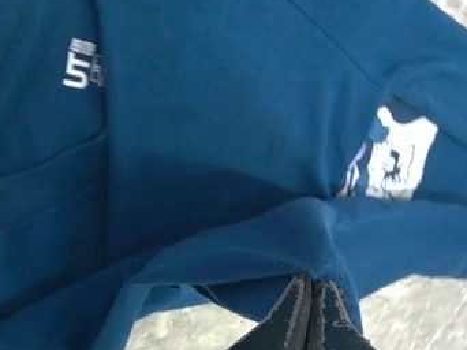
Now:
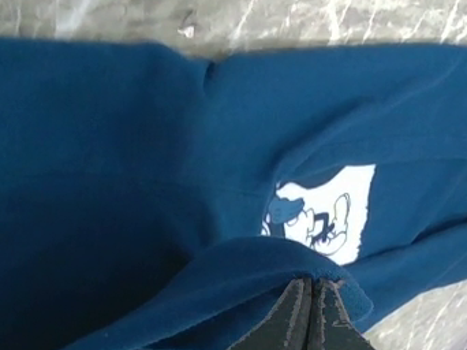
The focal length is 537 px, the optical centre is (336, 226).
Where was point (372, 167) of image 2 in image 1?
[435, 130]
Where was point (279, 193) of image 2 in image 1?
[379, 111]
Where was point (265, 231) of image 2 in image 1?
[364, 139]
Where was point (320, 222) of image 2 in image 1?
[393, 160]
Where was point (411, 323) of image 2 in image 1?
[418, 328]
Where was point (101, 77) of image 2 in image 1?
out of view
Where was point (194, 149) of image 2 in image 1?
[356, 24]
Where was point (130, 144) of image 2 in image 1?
out of view
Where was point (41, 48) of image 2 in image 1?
out of view
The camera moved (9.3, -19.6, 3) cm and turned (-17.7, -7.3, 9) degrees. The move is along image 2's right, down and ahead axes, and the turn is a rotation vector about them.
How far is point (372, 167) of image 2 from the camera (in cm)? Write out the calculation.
Same point in image 1: (435, 130)
Lens distortion: small
Without the rotation = (435, 130) rotated by (17.7, 7.3, -9) degrees = (491, -87)
Shift in y = -87 − 167 = -254 px
Pixels from centre = -87 − 226 = -313 px
Depth = (focal length × move down − pixels from centre × move ahead) ÷ shift = (537 × (-19.6) − (-313) × 3) ÷ (-254) = (-10525.2 − (-939)) ÷ (-254) = -9586.2 ÷ (-254) = 37.7 cm
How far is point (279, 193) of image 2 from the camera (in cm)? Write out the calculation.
Same point in image 1: (379, 111)
Lens distortion: small
Without the rotation = (379, 111) rotated by (17.7, 7.3, -9) degrees = (424, -97)
Shift in y = -97 − 193 = -290 px
Pixels from centre = -97 − 226 = -323 px
Depth = (focal length × move down − pixels from centre × move ahead) ÷ shift = (537 × (-19.6) − (-323) × 3) ÷ (-290) = (-10525.2 − (-969)) ÷ (-290) = -9556.2 ÷ (-290) = 33.0 cm
